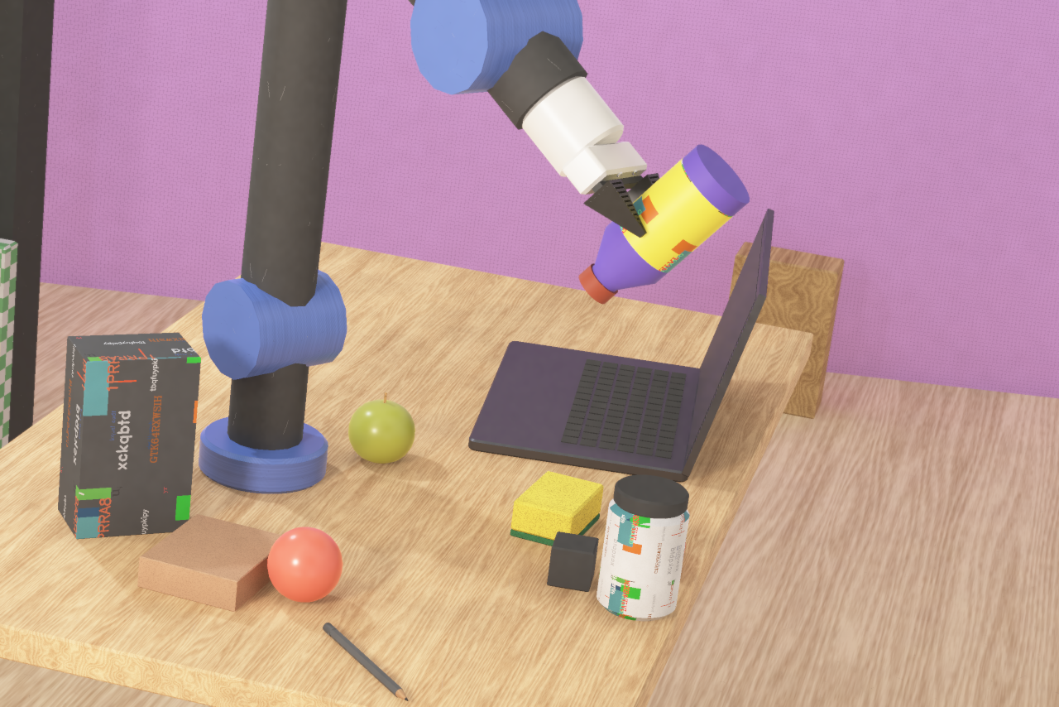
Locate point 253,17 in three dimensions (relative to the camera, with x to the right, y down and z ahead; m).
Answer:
(-0.601, -0.730, 5.187)

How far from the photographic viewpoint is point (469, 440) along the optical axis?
7.760 ft

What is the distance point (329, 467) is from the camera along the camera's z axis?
7.483 ft

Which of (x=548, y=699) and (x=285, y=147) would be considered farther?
(x=285, y=147)

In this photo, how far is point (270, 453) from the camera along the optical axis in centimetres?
220.4

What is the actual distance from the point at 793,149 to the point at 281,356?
323.4 centimetres

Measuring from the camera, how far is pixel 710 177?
1.77 m

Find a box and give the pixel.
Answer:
(128, 434)

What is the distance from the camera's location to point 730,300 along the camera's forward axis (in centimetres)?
259.0

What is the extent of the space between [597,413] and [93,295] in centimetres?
306.3

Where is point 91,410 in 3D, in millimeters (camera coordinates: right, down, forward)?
(-372, 48, 2023)

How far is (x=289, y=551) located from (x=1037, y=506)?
3079 millimetres

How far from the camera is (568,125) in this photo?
1805 mm

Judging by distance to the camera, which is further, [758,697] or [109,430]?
[758,697]

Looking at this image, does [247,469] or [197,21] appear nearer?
[247,469]

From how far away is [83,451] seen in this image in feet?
6.67

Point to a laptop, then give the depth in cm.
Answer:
(620, 395), 253.0 cm

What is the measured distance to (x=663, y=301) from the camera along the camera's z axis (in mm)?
5384

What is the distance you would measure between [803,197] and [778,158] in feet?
0.35
